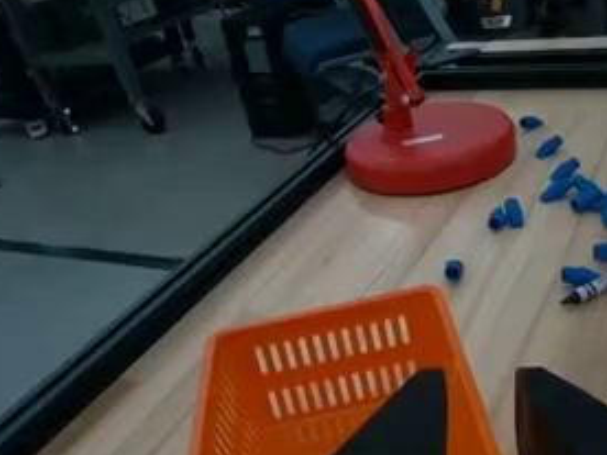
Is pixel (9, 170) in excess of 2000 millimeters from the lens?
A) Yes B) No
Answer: A
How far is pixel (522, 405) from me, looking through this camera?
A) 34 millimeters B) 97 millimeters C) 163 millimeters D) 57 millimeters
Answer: B
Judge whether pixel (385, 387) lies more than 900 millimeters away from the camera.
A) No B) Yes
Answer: A
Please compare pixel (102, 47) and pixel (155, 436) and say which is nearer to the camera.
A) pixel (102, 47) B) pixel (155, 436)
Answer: B
